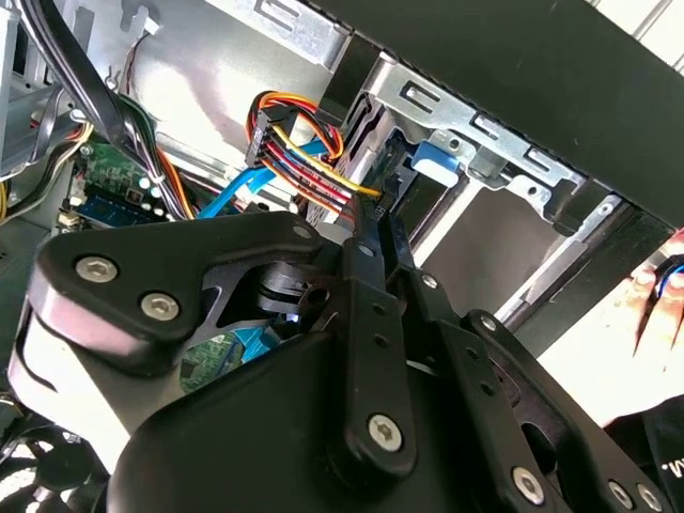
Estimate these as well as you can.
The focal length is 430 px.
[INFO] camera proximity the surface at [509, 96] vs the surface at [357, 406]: The surface at [357, 406].
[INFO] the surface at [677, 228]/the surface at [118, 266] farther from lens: The surface at [677, 228].
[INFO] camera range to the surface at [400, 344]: 3.5 in.
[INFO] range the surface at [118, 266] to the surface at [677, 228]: 6.7 in.
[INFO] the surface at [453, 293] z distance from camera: 9.9 in.
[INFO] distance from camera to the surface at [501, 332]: 4.6 in.
